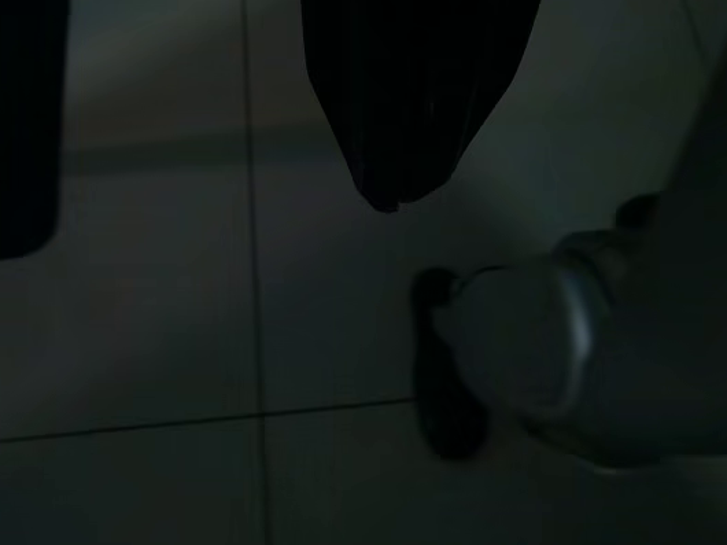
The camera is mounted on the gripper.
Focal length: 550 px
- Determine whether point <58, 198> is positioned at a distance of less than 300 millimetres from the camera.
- nope
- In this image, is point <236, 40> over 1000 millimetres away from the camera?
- nope
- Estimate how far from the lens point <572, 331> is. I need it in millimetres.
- Somewhere near 215 millimetres.
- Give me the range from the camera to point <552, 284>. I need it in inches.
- Depth: 9.0 inches.
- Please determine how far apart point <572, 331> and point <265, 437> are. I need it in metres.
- 0.407 metres
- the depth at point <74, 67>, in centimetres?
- Looks like 66.0 centimetres.
